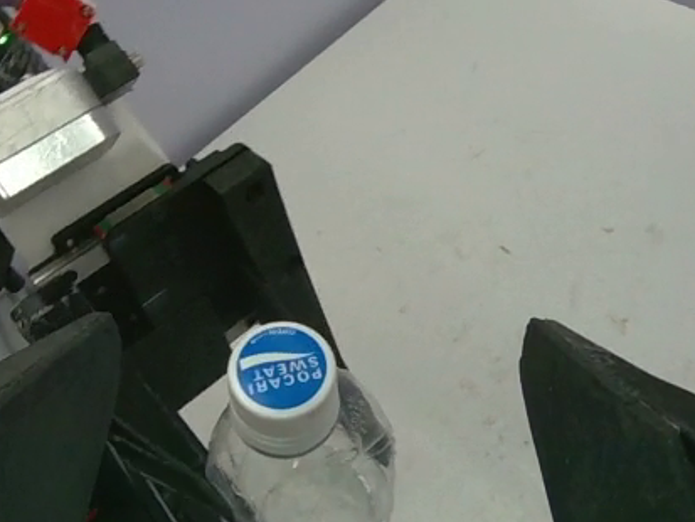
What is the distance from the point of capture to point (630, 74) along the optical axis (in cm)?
75.7

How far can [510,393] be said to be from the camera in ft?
1.976

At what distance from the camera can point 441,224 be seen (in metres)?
0.725

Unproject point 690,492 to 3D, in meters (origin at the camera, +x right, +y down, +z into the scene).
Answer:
(0.038, 0.025, 0.082)

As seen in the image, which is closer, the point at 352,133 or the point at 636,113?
the point at 636,113

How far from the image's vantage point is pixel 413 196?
75.4 cm

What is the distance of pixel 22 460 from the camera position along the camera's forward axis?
0.102 meters

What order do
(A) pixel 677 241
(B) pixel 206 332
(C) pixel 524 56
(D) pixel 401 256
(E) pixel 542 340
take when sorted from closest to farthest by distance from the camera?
(E) pixel 542 340, (B) pixel 206 332, (A) pixel 677 241, (D) pixel 401 256, (C) pixel 524 56

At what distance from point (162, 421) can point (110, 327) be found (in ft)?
0.371

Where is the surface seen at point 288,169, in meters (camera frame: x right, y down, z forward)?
(-0.068, -0.106, 0.835)

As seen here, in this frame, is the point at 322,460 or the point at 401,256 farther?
the point at 401,256

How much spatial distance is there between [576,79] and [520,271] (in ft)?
0.808

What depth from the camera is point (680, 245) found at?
2.081ft

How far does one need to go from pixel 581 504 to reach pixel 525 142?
67.0 cm

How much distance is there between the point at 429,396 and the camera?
2.052 feet

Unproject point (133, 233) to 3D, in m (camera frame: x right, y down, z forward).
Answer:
(-0.072, -0.009, 0.244)

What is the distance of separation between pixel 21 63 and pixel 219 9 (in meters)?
0.612

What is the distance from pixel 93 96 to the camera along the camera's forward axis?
0.204 metres

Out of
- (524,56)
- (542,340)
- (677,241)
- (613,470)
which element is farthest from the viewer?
(524,56)

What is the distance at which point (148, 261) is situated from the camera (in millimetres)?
254

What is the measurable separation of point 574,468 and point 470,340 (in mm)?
532

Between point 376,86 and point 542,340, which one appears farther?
point 376,86

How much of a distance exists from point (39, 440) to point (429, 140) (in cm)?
71.5
